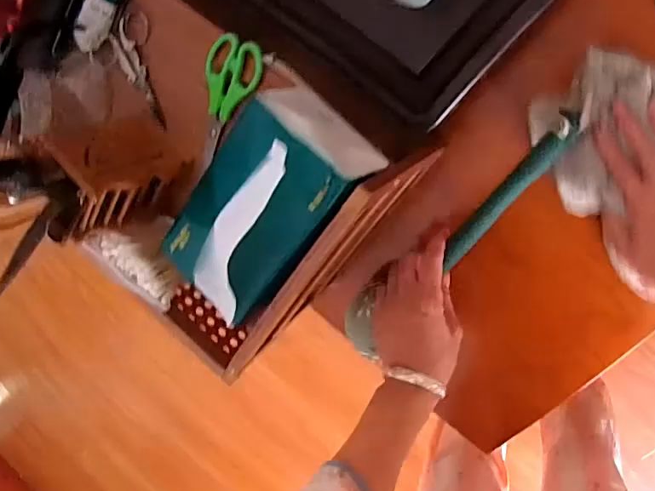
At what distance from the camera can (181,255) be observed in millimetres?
374

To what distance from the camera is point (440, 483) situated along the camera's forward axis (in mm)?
655

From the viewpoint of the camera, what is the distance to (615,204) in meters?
0.40

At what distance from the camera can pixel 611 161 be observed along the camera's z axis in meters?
0.40

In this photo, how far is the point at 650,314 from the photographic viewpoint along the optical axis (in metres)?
0.46

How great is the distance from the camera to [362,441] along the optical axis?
409 mm
